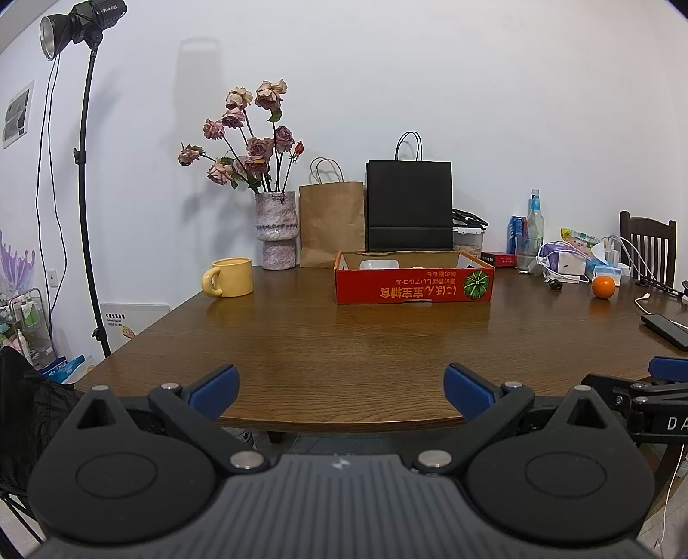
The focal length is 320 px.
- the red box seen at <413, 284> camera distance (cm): 61.5
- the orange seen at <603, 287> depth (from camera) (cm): 58.3
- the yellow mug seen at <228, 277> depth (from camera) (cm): 68.7
